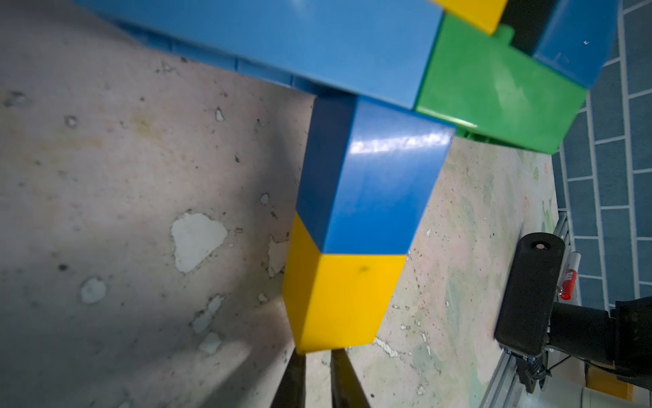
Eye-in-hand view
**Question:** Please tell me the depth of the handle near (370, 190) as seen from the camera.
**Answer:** 64 mm

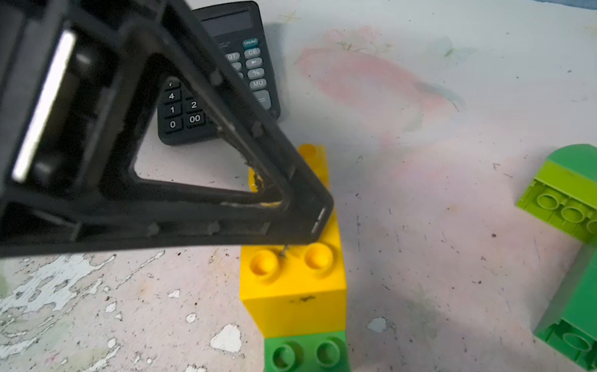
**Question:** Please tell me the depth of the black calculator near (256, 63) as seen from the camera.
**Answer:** 370 mm

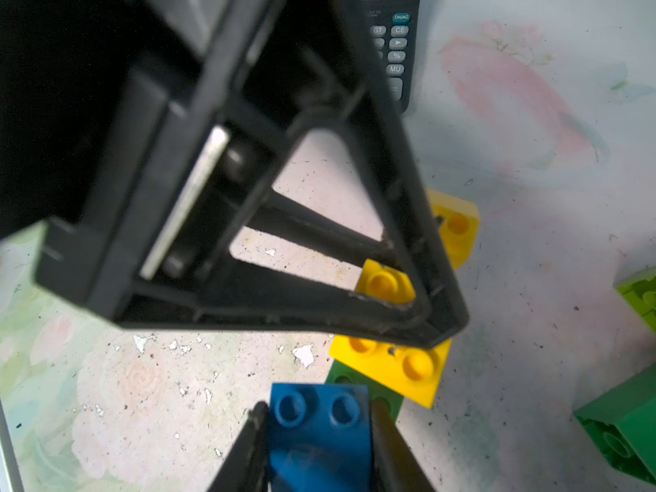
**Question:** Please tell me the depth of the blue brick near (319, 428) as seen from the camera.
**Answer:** 77 mm

